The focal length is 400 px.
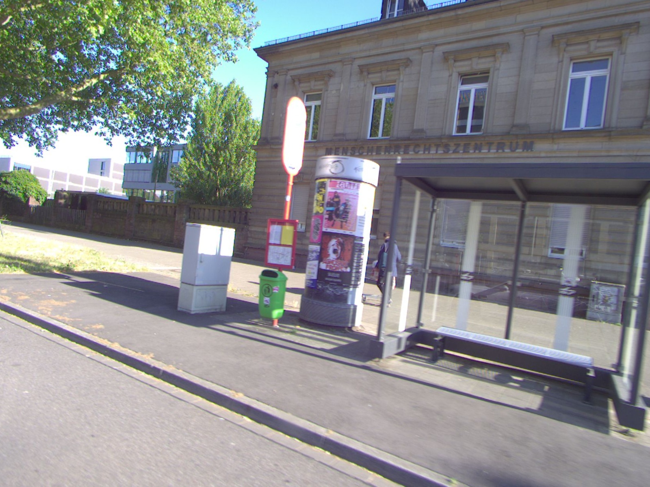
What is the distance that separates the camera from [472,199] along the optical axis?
5.98 m

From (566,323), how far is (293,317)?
4.32m

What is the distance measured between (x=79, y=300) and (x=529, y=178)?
7.11 metres

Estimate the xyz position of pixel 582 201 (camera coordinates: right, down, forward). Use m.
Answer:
(3.37, -0.53, 5.25)

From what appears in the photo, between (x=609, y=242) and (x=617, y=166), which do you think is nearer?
(x=617, y=166)

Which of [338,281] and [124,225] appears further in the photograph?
[124,225]

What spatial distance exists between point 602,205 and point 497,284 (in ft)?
27.7

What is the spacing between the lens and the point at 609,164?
382cm

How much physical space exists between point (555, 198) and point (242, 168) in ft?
125

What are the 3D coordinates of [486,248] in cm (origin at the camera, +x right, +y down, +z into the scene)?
(541, 16, 1336)

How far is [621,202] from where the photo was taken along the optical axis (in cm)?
503

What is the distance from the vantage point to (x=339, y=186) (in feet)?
21.9

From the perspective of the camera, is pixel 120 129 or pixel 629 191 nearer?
pixel 629 191

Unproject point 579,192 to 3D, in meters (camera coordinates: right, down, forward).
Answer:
(3.31, -0.63, 5.20)

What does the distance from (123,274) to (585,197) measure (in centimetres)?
1018

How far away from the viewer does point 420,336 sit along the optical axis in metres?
6.03

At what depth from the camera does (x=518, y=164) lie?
14.0 feet

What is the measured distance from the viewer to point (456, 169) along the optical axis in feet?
15.0

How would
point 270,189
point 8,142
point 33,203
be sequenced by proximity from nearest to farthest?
point 270,189 < point 8,142 < point 33,203

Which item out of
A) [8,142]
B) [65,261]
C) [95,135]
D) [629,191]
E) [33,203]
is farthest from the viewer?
[33,203]

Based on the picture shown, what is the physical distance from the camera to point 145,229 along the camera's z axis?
23.6m

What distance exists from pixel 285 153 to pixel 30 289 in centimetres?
538

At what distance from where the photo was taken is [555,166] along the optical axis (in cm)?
405
